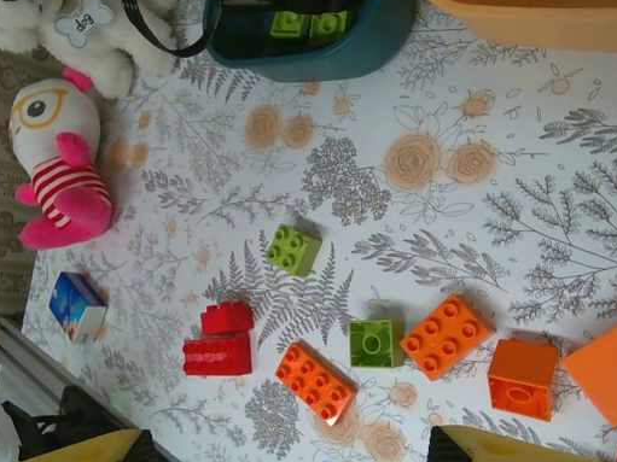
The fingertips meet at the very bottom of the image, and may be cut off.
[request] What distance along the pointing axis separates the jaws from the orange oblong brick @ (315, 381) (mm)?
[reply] roughly 212 millimetres
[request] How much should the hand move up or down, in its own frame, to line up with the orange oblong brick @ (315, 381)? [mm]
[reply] 151 millimetres down
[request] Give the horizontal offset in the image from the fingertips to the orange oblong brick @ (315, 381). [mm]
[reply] 21 millimetres right
